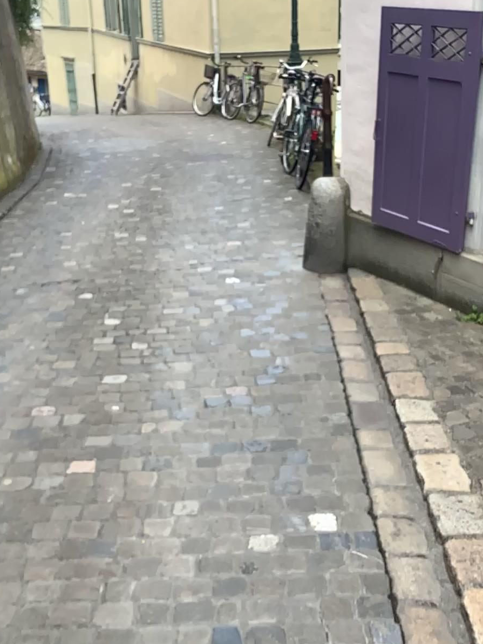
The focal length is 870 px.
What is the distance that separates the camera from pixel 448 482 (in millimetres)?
2813

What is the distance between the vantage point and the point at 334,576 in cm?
243

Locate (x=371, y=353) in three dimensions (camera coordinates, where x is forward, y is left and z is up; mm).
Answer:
(3942, -590, -142)

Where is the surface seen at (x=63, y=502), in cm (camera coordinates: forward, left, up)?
(284, 57, -59)

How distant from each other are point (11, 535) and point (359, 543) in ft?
3.44

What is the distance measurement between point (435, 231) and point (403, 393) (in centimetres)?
124

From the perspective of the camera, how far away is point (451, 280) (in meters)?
4.41

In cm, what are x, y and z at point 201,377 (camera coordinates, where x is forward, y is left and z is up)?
(381, 18, -24)

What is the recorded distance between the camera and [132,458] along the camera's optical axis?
3126mm

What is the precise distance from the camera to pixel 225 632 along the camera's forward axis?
2224mm

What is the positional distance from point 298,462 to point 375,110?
2318 millimetres

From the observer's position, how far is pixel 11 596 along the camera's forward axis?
2.38 metres

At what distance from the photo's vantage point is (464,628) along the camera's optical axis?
7.18ft

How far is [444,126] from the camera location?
4231mm

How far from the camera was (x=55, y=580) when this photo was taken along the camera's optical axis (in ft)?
8.00
